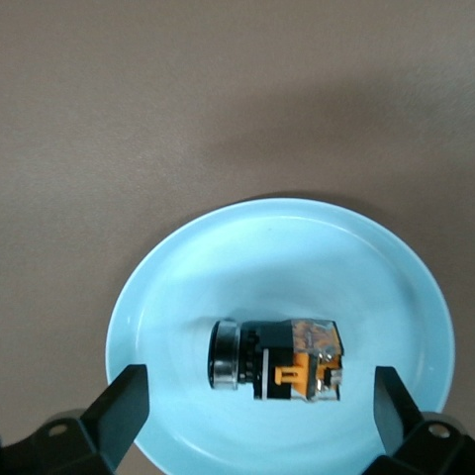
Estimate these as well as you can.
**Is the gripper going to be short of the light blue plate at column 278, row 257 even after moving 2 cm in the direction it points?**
Yes.

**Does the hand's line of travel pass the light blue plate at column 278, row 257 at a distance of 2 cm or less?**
No.

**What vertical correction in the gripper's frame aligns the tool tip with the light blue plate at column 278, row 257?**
Up by 5.0 cm.

